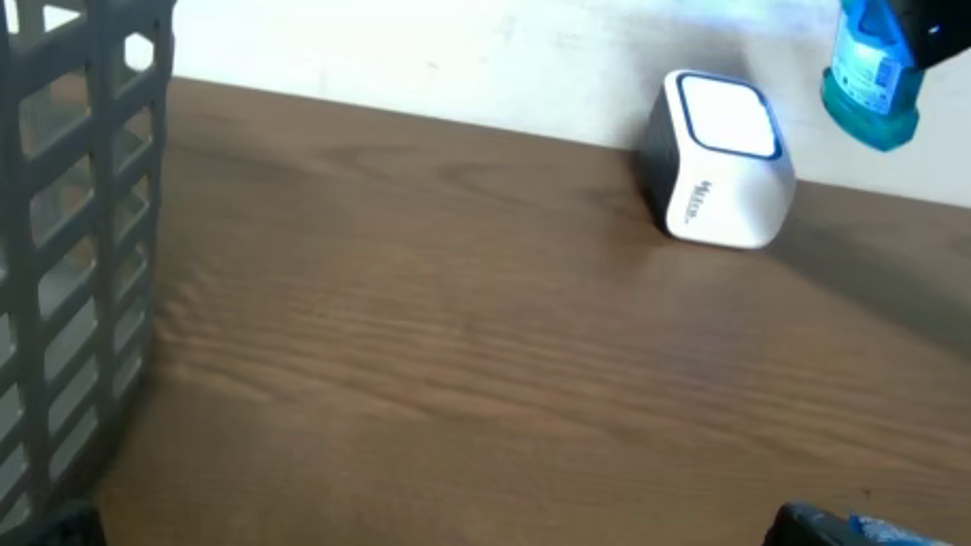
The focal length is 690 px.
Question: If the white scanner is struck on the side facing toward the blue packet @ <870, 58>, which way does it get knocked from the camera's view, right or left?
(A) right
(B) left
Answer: (B) left

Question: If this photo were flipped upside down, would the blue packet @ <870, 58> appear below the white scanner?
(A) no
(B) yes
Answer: (B) yes

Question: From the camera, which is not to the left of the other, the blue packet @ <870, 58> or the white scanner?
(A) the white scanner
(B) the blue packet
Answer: (B) the blue packet

